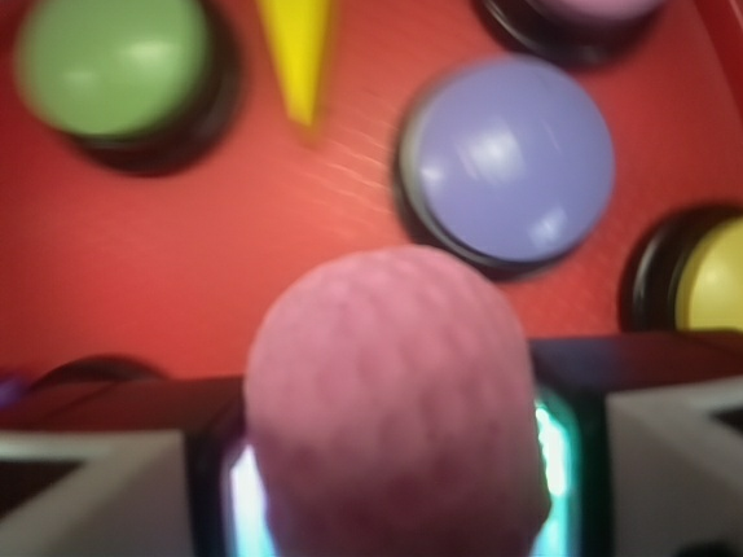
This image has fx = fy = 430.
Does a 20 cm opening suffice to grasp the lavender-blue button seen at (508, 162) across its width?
Yes.
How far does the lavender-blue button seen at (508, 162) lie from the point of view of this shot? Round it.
14 cm.
